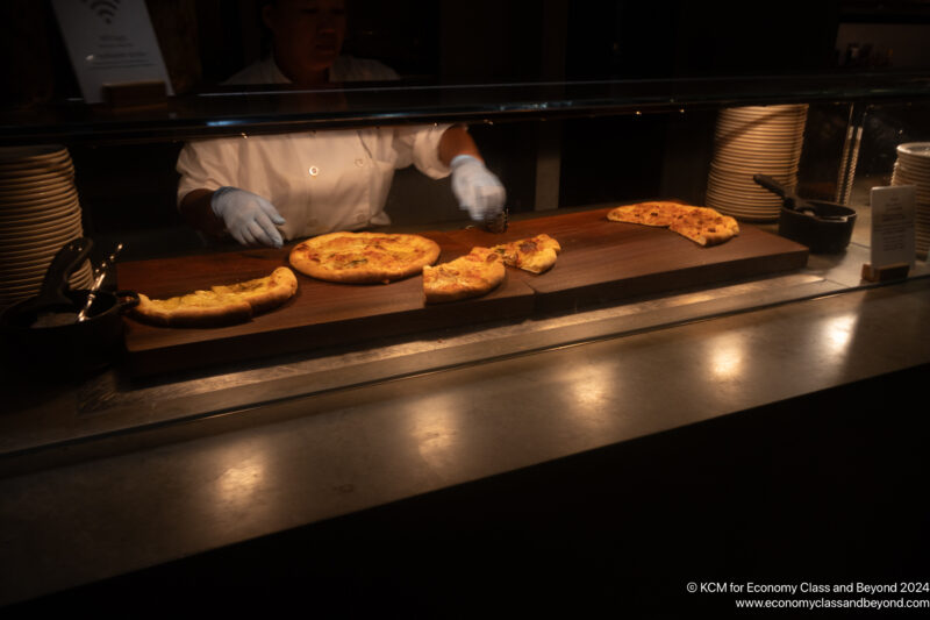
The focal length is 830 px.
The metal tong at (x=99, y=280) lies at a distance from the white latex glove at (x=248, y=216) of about 1 foot.
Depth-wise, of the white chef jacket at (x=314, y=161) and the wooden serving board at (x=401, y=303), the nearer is the wooden serving board.
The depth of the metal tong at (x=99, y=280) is 4 feet.
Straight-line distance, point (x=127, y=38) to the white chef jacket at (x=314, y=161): 2 feet.
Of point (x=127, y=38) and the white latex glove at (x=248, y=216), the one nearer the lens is point (x=127, y=38).
